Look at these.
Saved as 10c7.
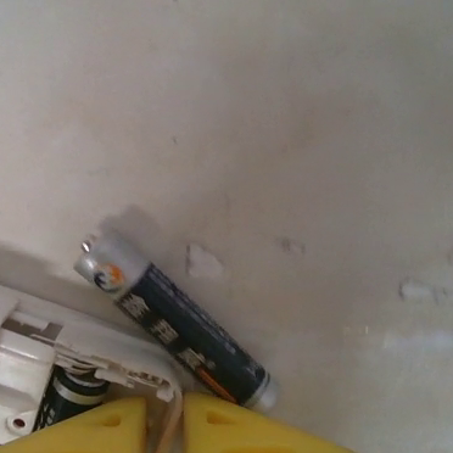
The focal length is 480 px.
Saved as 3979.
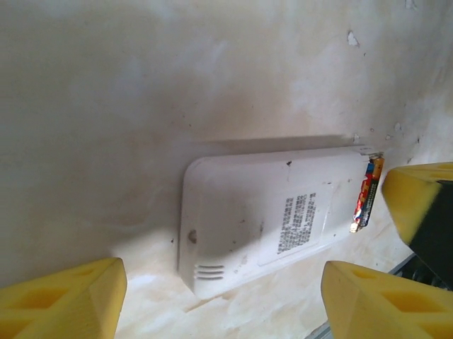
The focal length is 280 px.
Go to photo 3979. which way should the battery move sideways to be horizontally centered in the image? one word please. left
